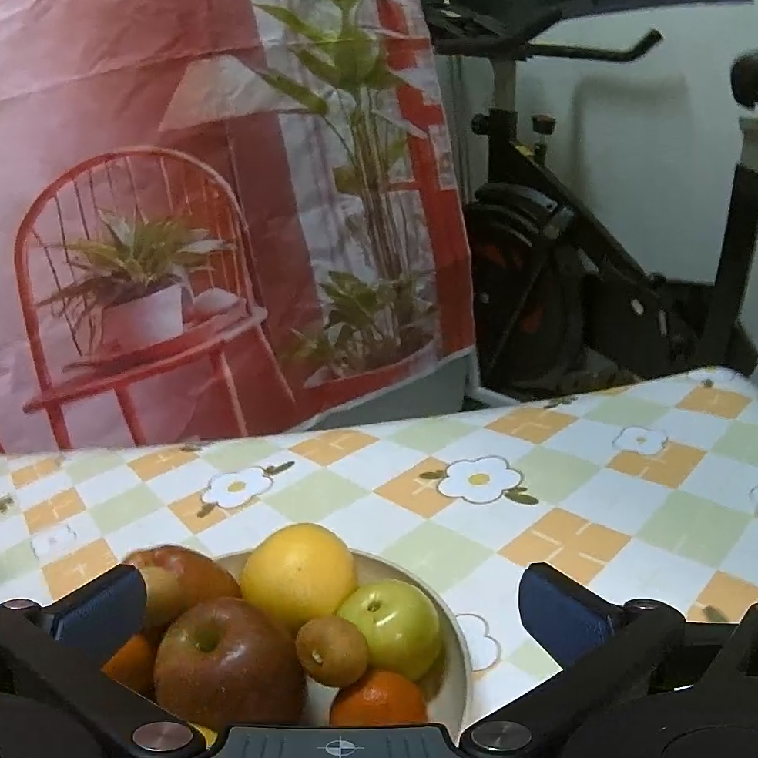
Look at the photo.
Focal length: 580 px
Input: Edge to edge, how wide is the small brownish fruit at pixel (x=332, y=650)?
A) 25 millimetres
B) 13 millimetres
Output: A
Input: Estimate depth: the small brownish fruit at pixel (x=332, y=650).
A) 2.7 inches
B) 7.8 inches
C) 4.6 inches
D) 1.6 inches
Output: B
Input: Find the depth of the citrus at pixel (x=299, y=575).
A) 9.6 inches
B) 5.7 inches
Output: A
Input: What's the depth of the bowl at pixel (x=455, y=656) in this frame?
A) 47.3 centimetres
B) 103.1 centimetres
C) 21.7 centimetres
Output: C
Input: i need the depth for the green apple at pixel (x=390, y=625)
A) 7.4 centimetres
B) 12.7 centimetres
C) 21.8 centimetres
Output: C
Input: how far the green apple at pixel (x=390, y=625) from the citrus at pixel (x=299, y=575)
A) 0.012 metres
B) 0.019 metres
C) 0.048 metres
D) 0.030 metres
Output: C
